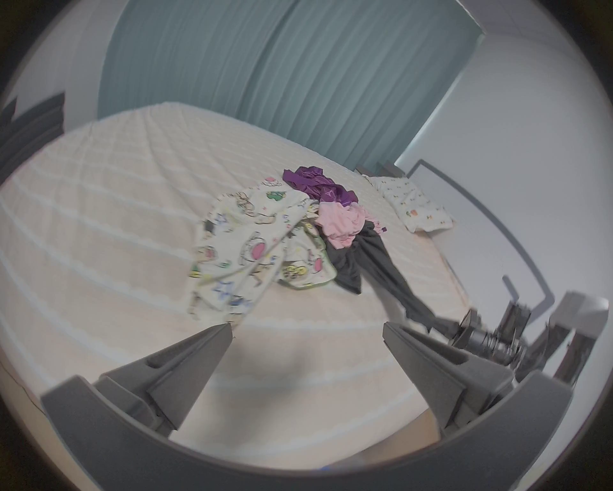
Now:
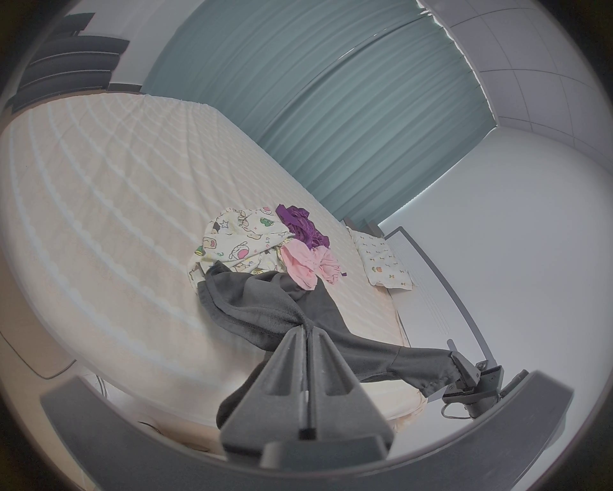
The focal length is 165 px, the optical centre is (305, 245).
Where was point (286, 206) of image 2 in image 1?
[293, 170]
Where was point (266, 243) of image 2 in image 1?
[285, 223]
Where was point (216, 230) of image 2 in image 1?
[211, 232]
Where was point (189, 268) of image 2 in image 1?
[187, 304]
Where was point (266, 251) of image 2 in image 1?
[290, 234]
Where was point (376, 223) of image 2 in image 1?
[392, 163]
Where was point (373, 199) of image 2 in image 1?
[381, 138]
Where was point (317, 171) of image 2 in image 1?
[312, 126]
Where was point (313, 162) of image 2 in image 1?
[304, 117]
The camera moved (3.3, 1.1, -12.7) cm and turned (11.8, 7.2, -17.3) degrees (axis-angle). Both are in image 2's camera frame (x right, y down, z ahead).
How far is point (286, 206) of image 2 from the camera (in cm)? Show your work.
Match in image 1: (293, 170)
Lens distortion: small
Corrected for the turn = (293, 170) rotated by (-11.8, -7.2, 17.3) degrees = (290, 204)
Disparity in x = 290 - 286 = 4 px, too small to triangulate
Depth ≈ 80.5 cm
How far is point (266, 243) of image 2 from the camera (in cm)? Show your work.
Match in image 1: (285, 223)
Lens distortion: small
Corrected for the turn = (285, 223) rotated by (-11.8, -7.2, 17.3) degrees = (267, 248)
Disparity in y = 248 - 243 = 5 px, too small to triangulate
Depth ≈ 40.4 cm
